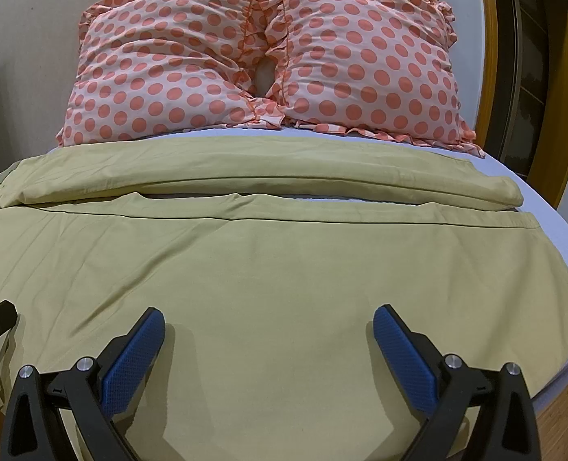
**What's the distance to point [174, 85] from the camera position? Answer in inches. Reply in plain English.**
Point [174, 85] is at a depth of 14.3 in.

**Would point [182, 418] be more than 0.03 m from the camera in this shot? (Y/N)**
Y

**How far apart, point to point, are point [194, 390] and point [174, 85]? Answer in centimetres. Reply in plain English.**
The distance from point [194, 390] to point [174, 85] is 45.8 cm.

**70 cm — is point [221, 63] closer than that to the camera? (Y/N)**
Y

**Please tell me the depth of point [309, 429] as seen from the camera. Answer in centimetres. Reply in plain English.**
The range from the camera to point [309, 429] is 7.7 cm.

